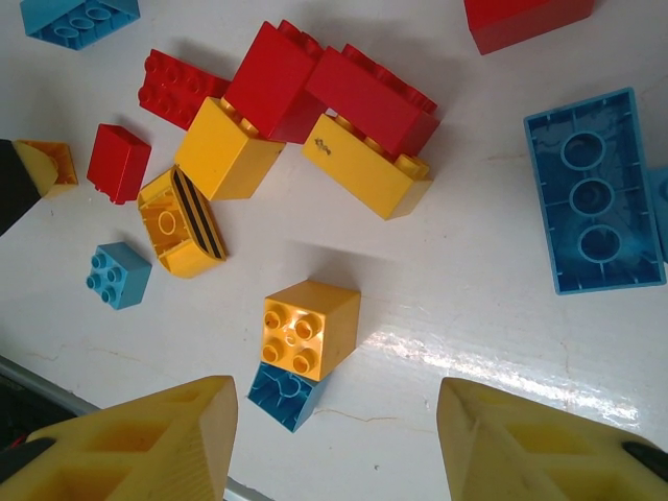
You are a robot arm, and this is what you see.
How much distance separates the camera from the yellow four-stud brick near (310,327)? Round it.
17 centimetres.
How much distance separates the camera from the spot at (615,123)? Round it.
13 centimetres.
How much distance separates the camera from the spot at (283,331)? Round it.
18 centimetres.
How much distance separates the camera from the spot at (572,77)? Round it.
15 centimetres.
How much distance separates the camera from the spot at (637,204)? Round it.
13 centimetres.
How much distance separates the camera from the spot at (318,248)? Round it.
21 centimetres.
